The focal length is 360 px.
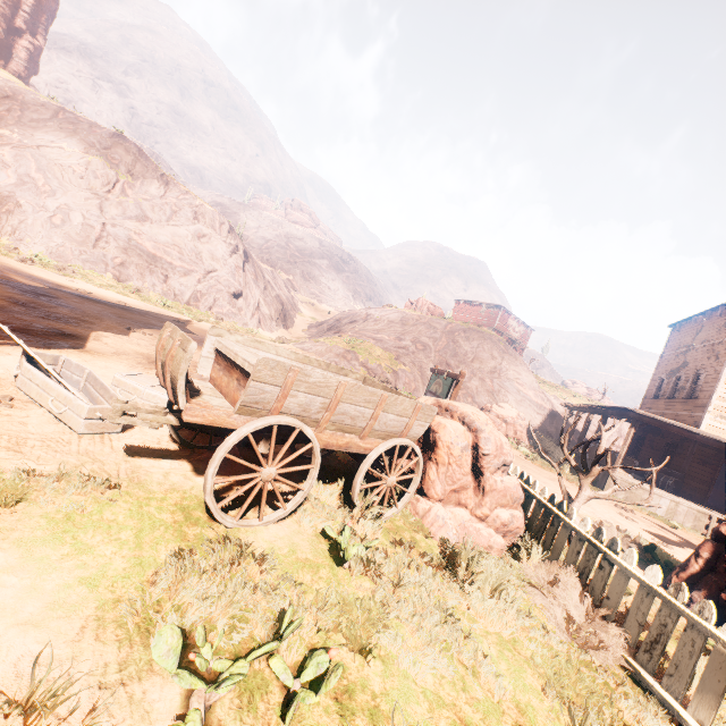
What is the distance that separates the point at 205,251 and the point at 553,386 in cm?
3789

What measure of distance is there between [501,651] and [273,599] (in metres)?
2.05

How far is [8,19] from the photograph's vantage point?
135ft

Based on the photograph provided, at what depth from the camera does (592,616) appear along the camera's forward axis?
3.69 metres

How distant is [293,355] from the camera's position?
5.23 meters

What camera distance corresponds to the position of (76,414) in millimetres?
4059

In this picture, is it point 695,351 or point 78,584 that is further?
point 695,351

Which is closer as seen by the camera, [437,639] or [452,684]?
[452,684]

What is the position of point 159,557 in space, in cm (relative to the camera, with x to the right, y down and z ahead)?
(-153, 147, 273)

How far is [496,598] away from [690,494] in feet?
65.7

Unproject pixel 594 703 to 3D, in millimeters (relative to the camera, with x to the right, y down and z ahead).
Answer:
(1829, 2687, 2861)

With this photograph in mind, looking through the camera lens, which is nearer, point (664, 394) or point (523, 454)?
point (523, 454)

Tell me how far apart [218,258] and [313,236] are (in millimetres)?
40718

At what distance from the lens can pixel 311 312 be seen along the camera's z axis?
167ft

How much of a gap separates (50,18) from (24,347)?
2751 inches

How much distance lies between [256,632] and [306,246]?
69270 millimetres

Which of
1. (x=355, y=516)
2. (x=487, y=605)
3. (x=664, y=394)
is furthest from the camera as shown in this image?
(x=664, y=394)

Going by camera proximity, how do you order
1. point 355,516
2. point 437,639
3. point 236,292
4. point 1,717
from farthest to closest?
point 236,292, point 355,516, point 437,639, point 1,717

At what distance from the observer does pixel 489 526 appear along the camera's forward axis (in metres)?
5.15

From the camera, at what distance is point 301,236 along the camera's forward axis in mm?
67750

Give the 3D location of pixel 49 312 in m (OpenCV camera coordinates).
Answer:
(-8.34, -1.34, 9.65)

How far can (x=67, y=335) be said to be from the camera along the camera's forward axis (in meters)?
8.09

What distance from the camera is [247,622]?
245 cm
